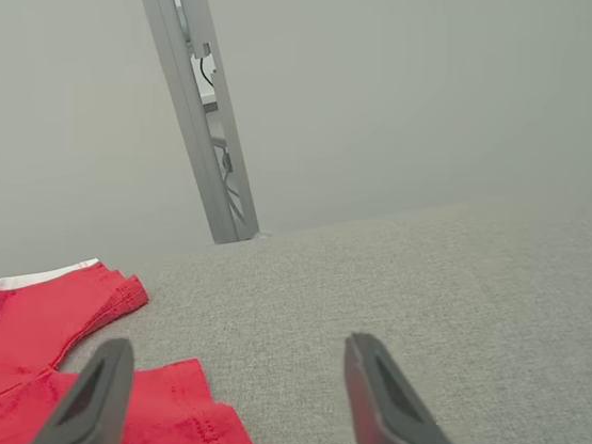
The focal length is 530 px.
Estimate the camera's range to pixel (129, 153). Answer in cm. Round it.
70
Need to know if pixel (501, 304) is further from the camera than pixel (209, 102). Answer yes or no.
No
Which is the more faraway one, pixel (248, 46) or pixel (58, 319)?
pixel (248, 46)
From the camera, how far is pixel (300, 176)? Answer in cm. Round it.
72
